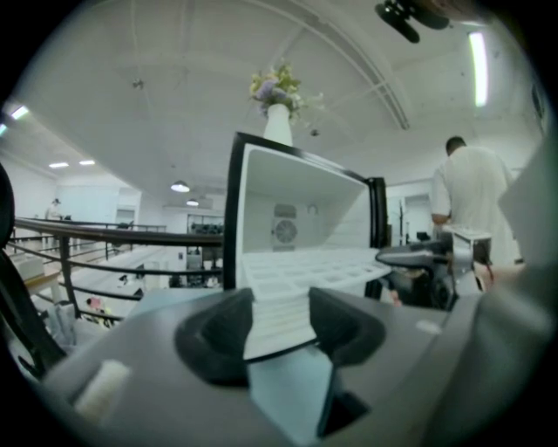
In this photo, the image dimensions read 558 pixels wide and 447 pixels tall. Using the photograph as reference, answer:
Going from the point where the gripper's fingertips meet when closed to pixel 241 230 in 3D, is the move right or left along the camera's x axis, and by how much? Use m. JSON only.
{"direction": "left", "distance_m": 0.068}

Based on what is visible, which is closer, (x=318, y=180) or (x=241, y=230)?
(x=241, y=230)

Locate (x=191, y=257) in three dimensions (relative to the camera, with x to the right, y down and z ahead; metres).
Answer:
(-3.258, 1.223, 4.240)

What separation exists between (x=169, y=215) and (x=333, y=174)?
5.824 meters

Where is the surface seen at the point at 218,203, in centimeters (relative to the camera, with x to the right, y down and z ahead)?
(-250.7, -82.5, 505.1)

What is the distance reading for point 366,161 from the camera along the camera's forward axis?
8.891 ft

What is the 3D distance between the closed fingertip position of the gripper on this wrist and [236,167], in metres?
0.187

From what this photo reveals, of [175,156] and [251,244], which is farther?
[175,156]

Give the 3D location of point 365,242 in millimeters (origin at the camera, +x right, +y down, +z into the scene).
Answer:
(258, 55, 351)

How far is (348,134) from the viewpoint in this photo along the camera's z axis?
8.685 ft

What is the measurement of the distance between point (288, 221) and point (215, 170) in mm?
4457

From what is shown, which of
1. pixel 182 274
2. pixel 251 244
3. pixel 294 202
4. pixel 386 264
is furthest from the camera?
pixel 182 274

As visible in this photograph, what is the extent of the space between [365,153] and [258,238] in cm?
369.2

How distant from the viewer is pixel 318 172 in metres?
0.287

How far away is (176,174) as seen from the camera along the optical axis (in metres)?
3.604

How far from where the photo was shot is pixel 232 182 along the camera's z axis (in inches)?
7.67

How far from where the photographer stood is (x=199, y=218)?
4.748 meters

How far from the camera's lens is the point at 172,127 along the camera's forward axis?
204.6 cm

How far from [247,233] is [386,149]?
366.8 centimetres

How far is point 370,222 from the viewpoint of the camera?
1.151 ft

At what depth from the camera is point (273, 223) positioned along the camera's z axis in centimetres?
43.8

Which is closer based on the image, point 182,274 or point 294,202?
point 294,202

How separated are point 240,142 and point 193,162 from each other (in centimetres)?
440.1

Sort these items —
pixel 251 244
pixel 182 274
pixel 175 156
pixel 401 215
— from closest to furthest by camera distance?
1. pixel 251 244
2. pixel 182 274
3. pixel 401 215
4. pixel 175 156

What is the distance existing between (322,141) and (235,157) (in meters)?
3.600

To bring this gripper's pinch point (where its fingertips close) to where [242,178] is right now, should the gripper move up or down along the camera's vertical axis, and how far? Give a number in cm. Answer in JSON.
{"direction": "up", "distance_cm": 12.7}

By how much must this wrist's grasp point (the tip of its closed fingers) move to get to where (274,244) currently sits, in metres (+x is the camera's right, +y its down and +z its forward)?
(-0.026, 0.017, 0.326)
